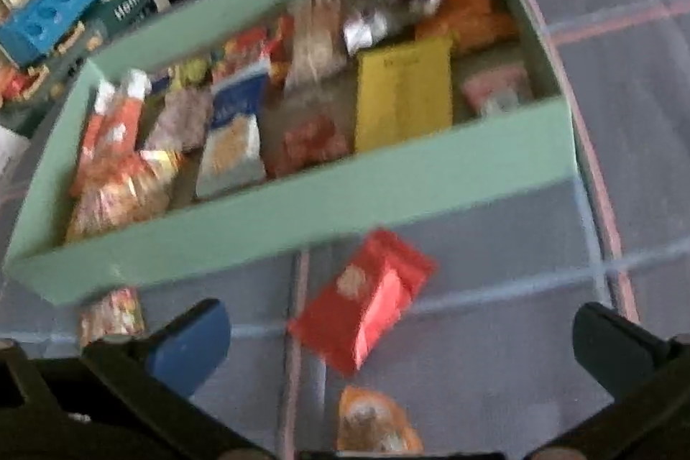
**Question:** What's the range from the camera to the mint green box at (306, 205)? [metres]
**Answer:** That's 0.269 m.

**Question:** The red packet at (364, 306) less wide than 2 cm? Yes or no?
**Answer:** no

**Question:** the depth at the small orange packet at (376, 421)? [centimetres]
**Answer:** Estimated at 21.0 cm.

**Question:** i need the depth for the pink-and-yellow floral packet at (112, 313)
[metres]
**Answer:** Looks like 0.301 m.

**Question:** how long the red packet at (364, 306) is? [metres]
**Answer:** I'd say 0.072 m.

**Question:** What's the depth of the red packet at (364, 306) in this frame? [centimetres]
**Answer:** Approximately 24.4 cm.

